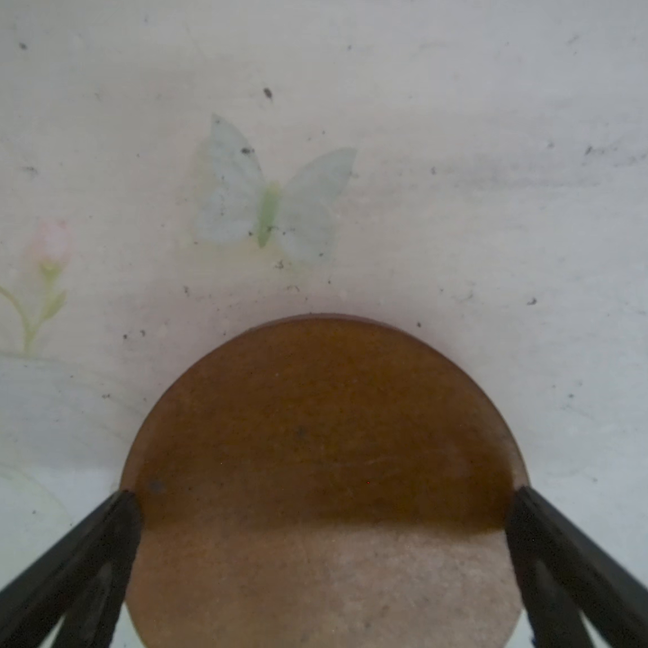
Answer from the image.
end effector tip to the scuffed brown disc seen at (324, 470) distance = 10 mm
